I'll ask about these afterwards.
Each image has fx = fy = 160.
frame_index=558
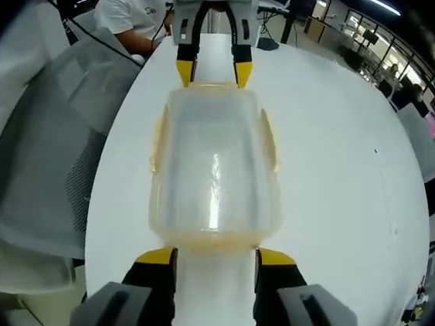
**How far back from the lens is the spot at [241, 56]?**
16.6cm.

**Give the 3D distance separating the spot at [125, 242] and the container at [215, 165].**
15.1cm.

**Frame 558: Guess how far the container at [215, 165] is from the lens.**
19.0cm.

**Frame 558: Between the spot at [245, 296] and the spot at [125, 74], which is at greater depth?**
The spot at [125, 74].

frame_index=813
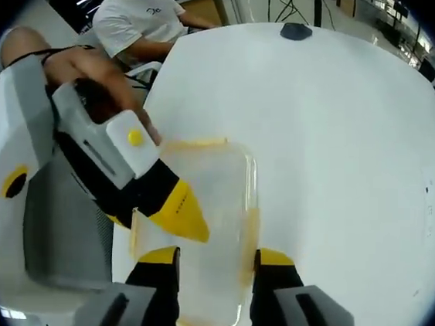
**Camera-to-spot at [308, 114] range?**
21.1cm.

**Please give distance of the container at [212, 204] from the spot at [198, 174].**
4.5cm.

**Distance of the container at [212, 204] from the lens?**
20.0cm.

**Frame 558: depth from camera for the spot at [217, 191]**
17.5cm.

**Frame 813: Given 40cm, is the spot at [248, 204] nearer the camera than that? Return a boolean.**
True

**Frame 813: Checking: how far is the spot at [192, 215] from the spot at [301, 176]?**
15.1cm.

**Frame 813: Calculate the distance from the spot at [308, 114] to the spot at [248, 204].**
16.2cm.

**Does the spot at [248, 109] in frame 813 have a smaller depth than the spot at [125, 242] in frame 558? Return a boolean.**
False

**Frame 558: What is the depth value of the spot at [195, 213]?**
16.4cm.

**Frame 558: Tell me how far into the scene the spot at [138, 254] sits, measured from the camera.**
15.9cm.

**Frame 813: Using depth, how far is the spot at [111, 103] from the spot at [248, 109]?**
20.1cm.

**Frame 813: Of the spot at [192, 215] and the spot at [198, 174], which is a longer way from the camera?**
The spot at [198, 174].

